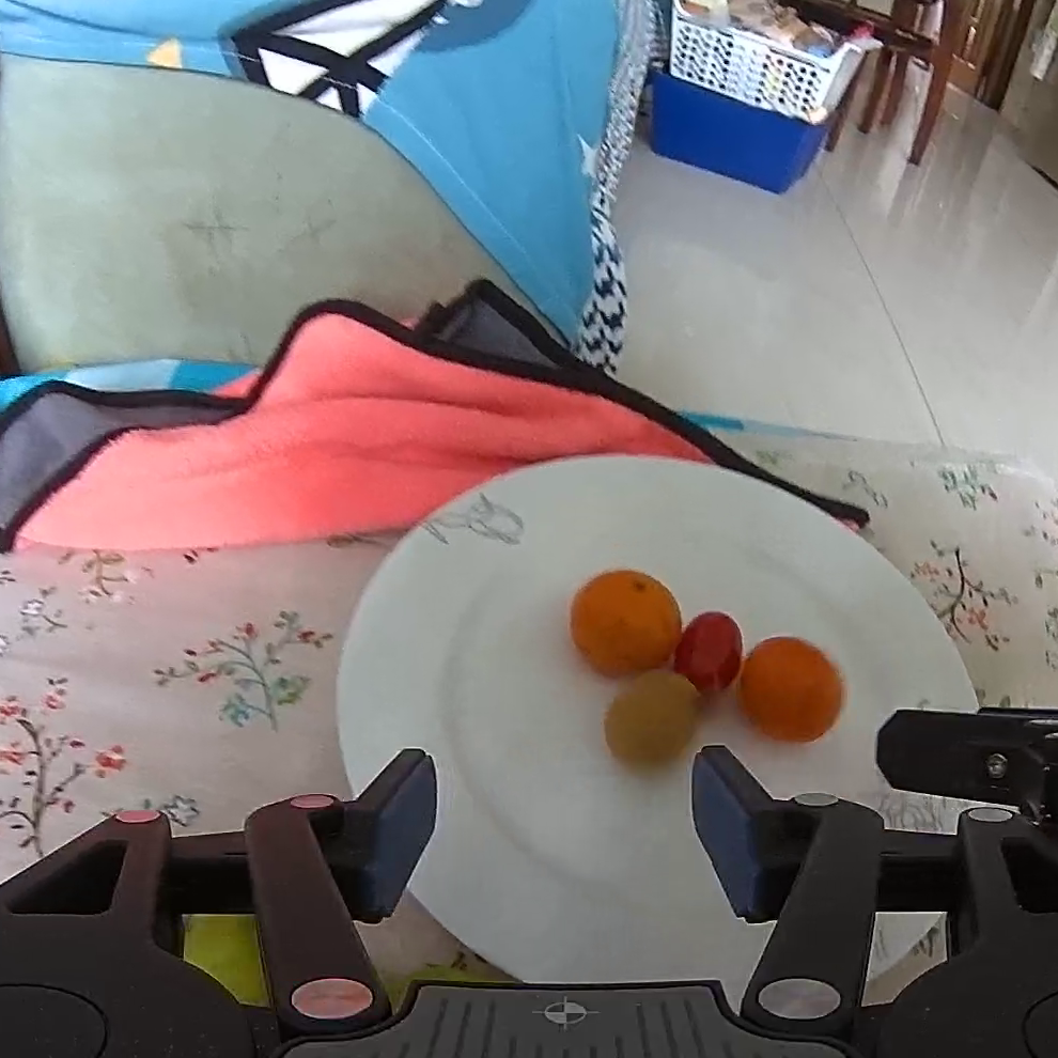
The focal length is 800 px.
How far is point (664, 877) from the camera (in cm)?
20.4
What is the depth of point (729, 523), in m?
0.293
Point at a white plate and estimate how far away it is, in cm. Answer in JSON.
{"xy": [563, 865], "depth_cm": 20.3}
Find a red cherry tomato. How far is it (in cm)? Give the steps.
Position in the image: (712, 648)
Opposite edges: (678, 641), (741, 662)
Span in pixels = sqrt((741 - 678)^2 + (662 - 641)^2) = 66 px
Physical span ≈ 2.0 cm
Distance = focal length * physical span / span in pixels = 800 * 2.0 / 66 = 24.2 cm
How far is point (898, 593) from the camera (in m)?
0.274
